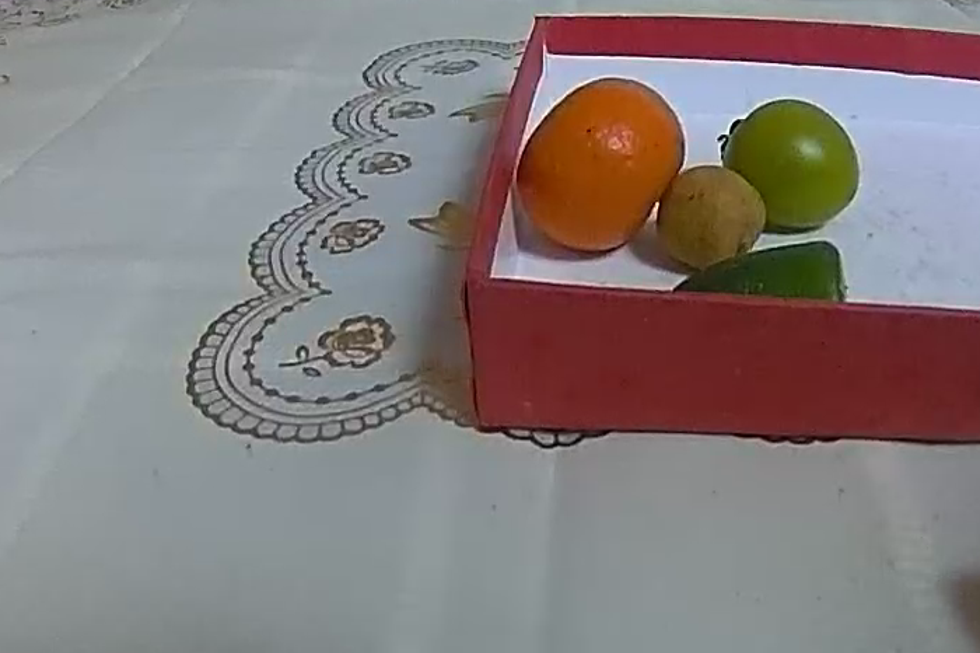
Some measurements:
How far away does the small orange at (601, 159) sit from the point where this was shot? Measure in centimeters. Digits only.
24.5
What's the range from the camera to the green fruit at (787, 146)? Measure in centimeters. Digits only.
26.3
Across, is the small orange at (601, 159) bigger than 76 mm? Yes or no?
No.
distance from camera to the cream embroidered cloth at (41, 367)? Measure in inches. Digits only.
9.2
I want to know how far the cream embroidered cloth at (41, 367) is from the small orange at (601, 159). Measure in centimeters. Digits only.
14.7
